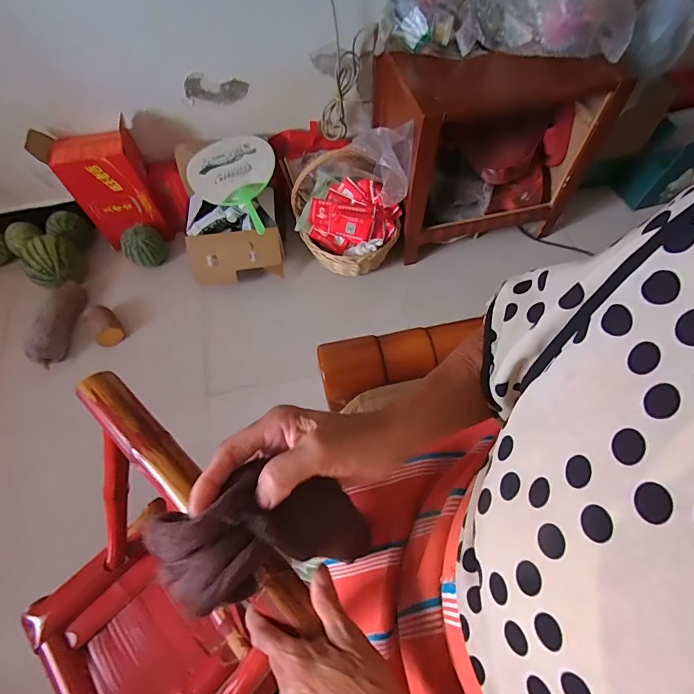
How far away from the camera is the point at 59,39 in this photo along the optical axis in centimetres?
102.5

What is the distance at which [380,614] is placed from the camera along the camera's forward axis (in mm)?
416

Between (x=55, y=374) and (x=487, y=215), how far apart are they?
1368mm

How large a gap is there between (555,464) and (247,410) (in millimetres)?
979

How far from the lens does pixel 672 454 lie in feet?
0.55

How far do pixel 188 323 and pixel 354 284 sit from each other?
52.9 centimetres

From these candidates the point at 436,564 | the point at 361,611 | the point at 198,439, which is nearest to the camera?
the point at 436,564

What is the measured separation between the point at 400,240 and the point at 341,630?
111.1 centimetres

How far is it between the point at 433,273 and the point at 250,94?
0.78 m

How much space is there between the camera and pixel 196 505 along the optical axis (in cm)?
25.2

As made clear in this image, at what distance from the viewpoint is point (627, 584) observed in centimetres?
17.4

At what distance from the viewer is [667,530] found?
0.16 m

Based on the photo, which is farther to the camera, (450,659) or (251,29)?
(251,29)

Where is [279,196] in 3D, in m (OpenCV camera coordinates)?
(-0.221, -0.491, 1.316)

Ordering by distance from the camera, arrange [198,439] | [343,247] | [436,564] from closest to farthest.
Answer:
[436,564]
[198,439]
[343,247]

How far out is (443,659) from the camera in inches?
12.77

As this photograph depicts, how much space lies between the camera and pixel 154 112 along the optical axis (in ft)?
3.90

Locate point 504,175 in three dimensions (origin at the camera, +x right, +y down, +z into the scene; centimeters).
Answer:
(44.6, -48.5, 114.2)

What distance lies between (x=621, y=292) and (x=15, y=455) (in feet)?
5.00

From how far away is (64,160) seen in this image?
3.726ft

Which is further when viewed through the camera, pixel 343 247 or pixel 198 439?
pixel 343 247

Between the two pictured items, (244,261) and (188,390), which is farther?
(244,261)

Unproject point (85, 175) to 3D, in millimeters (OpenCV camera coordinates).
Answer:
(-757, -496, 1172)
